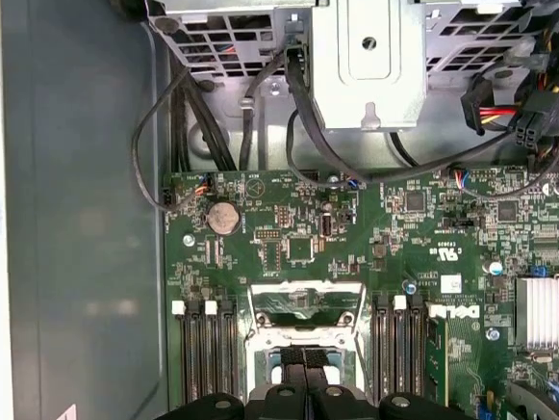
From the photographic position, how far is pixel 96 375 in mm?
166

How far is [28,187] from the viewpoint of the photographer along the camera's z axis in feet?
0.414

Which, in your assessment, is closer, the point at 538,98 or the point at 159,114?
the point at 538,98

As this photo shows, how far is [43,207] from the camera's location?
134mm

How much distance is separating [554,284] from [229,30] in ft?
0.791

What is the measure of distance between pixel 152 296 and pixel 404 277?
0.160 meters

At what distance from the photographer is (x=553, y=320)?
0.756 feet

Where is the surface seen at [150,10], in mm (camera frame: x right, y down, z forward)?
(-58, -90, 172)

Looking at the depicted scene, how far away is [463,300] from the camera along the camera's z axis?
24.2cm

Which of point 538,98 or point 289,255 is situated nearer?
point 538,98

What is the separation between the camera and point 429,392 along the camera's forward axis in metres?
0.233

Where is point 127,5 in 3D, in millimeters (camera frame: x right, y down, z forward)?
(-75, -101, 187)

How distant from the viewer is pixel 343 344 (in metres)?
0.239

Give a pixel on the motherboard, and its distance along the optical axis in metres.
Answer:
(356,229), 0.245 metres

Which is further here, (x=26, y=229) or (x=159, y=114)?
(x=159, y=114)

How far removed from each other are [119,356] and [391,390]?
0.548 ft

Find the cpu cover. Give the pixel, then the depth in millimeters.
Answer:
(305, 291), 246 millimeters

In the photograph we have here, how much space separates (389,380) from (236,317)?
10.7cm

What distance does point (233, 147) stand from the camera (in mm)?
264
